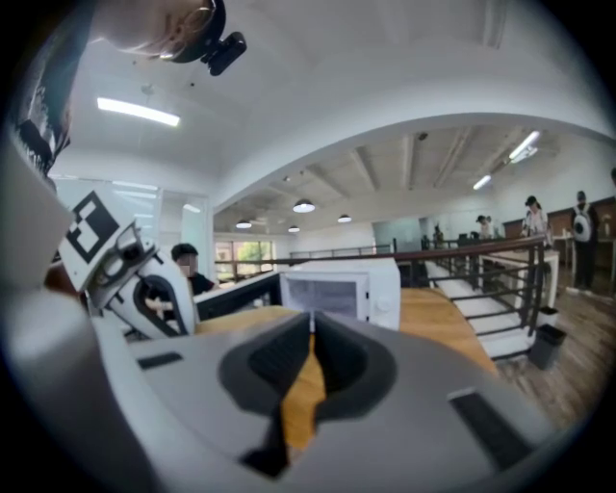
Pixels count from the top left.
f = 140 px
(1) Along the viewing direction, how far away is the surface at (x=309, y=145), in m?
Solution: 1.452 meters
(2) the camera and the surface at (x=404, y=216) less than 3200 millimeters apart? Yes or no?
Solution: no
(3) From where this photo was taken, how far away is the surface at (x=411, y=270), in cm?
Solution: 97.9 centimeters
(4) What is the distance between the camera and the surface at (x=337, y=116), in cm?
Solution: 126.4 centimeters
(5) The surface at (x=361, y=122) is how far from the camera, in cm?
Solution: 113.7 centimeters
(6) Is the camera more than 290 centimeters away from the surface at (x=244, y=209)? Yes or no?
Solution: yes
